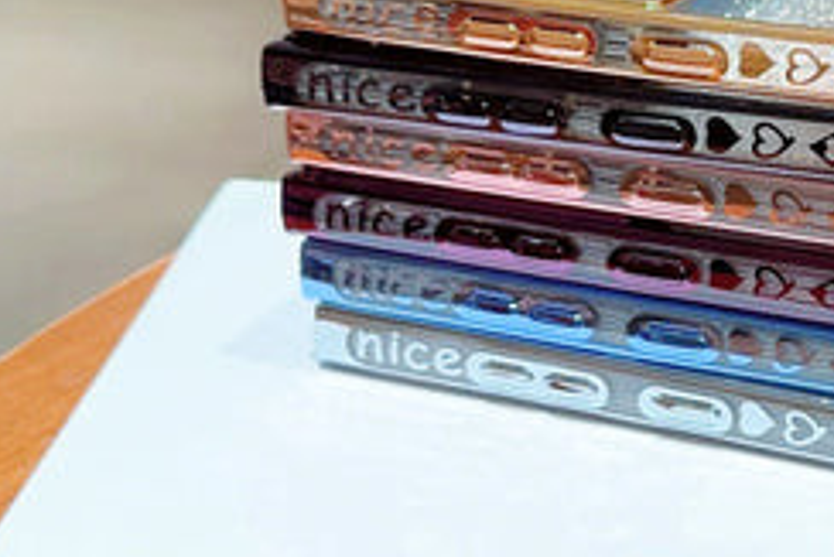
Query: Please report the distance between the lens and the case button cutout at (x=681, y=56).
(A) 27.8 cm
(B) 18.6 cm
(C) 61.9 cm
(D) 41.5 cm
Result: D
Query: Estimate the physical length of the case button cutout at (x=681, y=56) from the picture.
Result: 1.3 cm
